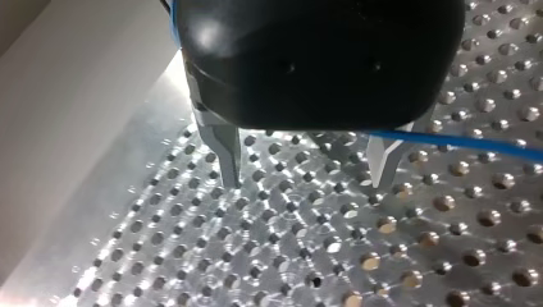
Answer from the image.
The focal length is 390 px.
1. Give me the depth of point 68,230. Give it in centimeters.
26.6 cm
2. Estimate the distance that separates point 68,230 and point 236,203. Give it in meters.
0.125 m
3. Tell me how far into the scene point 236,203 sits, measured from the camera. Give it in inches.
9.0 in
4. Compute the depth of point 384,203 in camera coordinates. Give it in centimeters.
19.9 cm
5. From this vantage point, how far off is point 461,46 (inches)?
8.9 in
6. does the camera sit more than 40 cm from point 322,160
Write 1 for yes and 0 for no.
0
